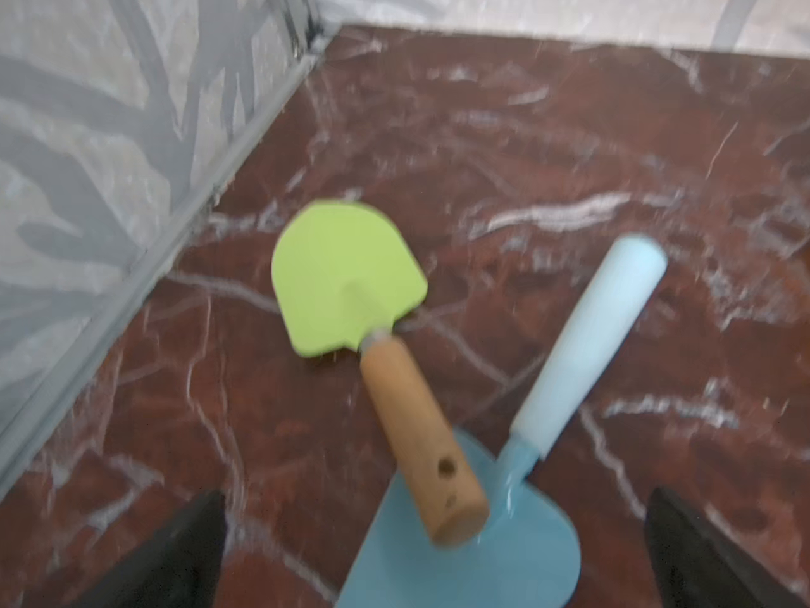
### To bring the camera into contact with one of the blue trowel at (461, 582) or the green trowel at (348, 276), which needs more travel?
the green trowel

### If a depth image from this camera shows near things brighter, would the green trowel at (348, 276) appear darker than the blue trowel at (461, 582)?
yes

